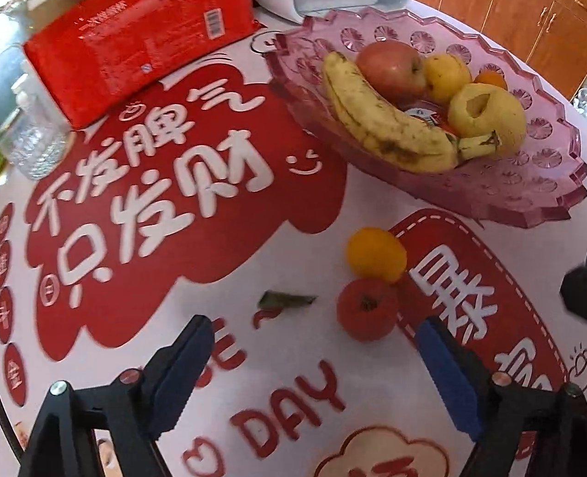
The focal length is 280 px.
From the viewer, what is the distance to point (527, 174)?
163 mm

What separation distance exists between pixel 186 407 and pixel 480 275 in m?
0.216

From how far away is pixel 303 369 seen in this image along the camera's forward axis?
15.2 cm

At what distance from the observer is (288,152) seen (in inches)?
8.70

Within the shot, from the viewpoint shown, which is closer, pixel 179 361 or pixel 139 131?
pixel 179 361

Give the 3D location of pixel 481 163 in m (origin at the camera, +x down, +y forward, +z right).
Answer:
(-0.065, 0.197, 0.160)

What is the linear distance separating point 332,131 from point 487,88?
0.511ft

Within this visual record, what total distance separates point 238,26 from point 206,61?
0.069 metres

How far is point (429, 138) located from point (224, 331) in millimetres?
169

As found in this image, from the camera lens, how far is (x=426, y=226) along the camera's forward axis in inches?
7.34

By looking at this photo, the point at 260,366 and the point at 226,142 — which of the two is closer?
the point at 260,366

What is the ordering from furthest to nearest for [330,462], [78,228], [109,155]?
1. [109,155]
2. [78,228]
3. [330,462]

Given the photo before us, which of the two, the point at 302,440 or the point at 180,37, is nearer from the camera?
the point at 302,440

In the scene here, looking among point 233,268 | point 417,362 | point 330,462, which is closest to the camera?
point 330,462

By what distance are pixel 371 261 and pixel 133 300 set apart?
0.162 m

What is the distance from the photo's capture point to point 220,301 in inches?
6.79

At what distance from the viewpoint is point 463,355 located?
75 millimetres

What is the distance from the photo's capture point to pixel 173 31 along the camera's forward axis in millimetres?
246

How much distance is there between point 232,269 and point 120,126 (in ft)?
0.751

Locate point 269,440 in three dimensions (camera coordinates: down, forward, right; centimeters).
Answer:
(11.7, 13.4, -1.6)

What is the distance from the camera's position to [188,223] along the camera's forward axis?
198 millimetres

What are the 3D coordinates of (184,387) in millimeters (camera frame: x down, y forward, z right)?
(50, 82, -38)

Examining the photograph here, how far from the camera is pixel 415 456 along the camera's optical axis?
0.399ft
